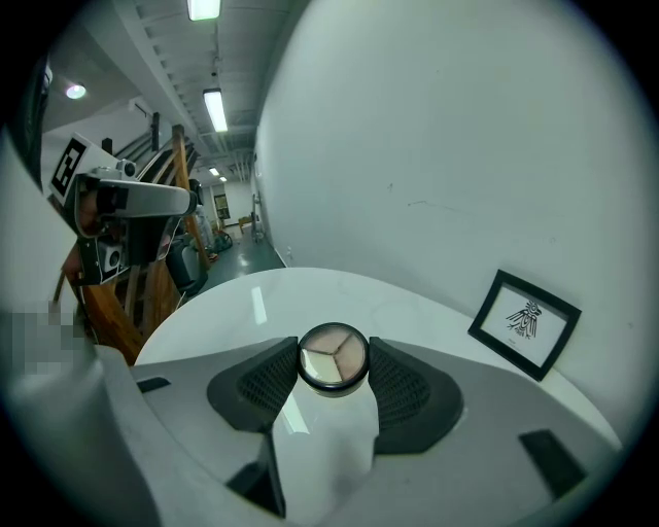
### Calculate the distance from the point at <345, 388> to the point at <434, 314>. Measure in centimetres. A rough figure will do. Tell me briefly.
Straight line: 25 centimeters.

### Quick one: depth of the point at <307, 345> (centimetres)? A rough figure will do. Answer in a sentence.
It's about 9 centimeters away.

### How far into the scene is the point at <257, 325>, counting from the camera (centimetres)? A rough figure will do. Tell me briefly.
Approximately 26 centimeters.

### Is the separation between the point at <268, 218> and the camera under 110 centimeters? (Y/N)
N

### How much distance separates the camera from the point at <434, 314> (centimetres)? A rough figure will do. Tell me briefly.
About 25 centimeters from the camera.

### What's the distance from my viewpoint to the point at <345, 388> (centimetres)? A rough figure will do. Tell me briefly.
Around 8 centimeters.

### Estimate the distance between the camera and the point at <196, 226>. Measure in centimetres. A rough figure will do. Answer in a sentence.
That's 188 centimeters.

